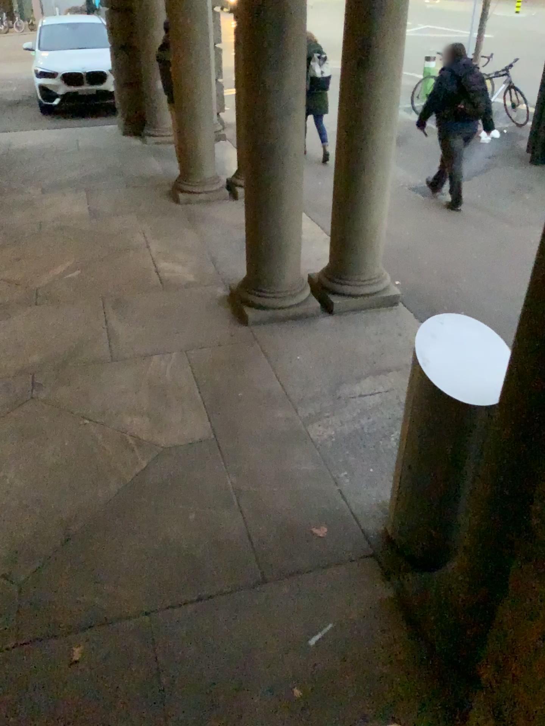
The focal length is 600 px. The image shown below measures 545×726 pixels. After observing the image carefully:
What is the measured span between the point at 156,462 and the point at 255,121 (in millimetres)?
2269

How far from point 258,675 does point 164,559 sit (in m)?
0.67

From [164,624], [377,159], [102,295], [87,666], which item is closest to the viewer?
[87,666]

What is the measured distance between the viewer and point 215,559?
8.66 feet

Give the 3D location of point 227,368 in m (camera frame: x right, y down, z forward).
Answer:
(-0.29, 0.09, 3.93)

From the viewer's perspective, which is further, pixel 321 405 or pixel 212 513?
pixel 321 405

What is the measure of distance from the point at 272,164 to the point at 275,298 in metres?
0.97

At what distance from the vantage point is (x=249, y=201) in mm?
4184

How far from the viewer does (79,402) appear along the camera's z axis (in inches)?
142

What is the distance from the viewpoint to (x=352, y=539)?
8.98 feet

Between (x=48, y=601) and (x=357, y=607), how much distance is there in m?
1.26

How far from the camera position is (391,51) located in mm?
3818

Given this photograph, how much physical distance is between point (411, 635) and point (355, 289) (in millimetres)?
2819

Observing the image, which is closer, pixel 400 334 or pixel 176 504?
pixel 176 504

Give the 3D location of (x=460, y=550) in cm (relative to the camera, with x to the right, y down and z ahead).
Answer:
(64, 66, 203)

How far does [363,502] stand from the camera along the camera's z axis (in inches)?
116

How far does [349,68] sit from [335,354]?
1884mm

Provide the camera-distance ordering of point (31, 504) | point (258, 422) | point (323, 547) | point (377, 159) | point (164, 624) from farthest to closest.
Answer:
point (377, 159) → point (258, 422) → point (31, 504) → point (323, 547) → point (164, 624)

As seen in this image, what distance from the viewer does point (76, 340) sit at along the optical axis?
4.23 metres

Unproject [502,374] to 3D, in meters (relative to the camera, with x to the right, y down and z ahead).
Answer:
(0.72, 0.06, 1.87)

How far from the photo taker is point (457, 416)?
7.17 feet

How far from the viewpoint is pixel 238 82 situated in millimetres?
3887

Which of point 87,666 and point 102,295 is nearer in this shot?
point 87,666
